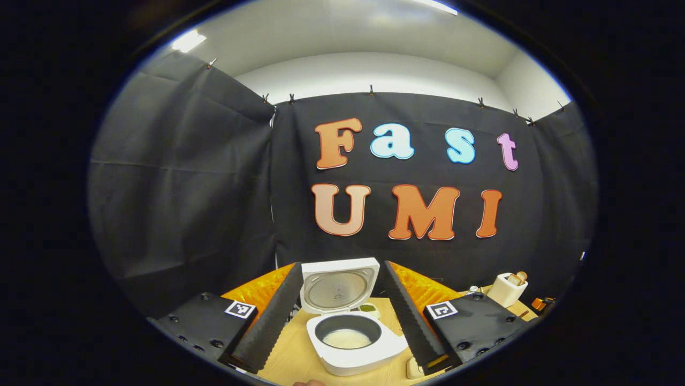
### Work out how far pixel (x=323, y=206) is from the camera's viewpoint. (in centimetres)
90.2 cm

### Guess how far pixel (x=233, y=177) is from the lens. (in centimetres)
72.9 cm

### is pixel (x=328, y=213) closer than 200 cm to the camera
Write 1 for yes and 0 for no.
1

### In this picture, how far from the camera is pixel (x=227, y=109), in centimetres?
63.0 cm

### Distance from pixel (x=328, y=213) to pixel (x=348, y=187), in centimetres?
18.7 cm

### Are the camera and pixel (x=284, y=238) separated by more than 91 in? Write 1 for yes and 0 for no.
0

